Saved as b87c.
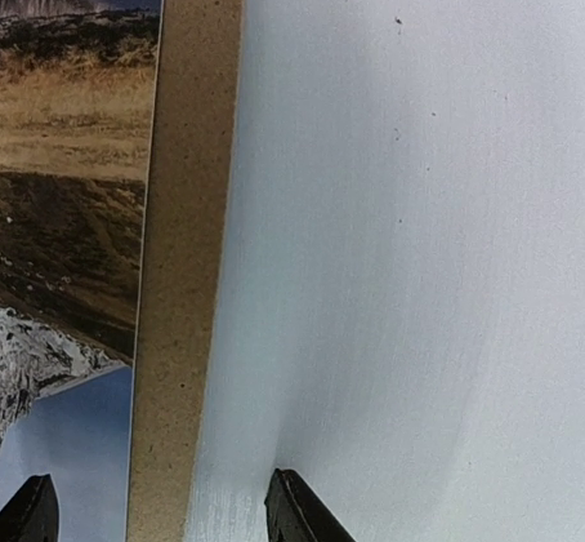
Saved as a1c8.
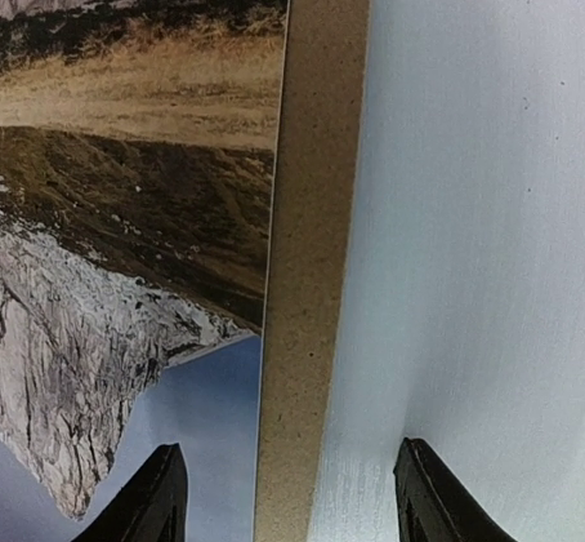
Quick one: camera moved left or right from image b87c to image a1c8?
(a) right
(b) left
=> (b) left
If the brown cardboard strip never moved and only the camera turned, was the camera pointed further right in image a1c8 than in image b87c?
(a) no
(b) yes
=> (a) no
